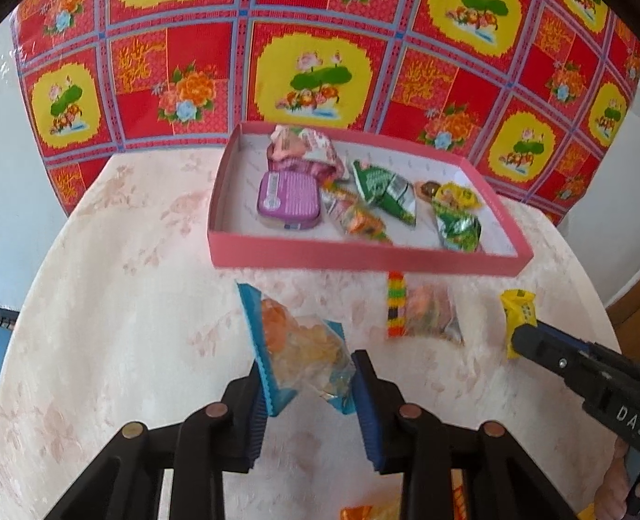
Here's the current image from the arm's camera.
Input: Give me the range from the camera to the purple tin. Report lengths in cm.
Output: 21.3 centimetres
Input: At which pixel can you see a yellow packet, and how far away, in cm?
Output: (517, 312), 14.4 centimetres
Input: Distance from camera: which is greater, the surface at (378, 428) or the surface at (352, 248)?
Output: the surface at (352, 248)
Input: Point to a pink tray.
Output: (368, 259)
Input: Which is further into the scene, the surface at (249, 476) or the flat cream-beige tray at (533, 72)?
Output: I can't see the flat cream-beige tray here.
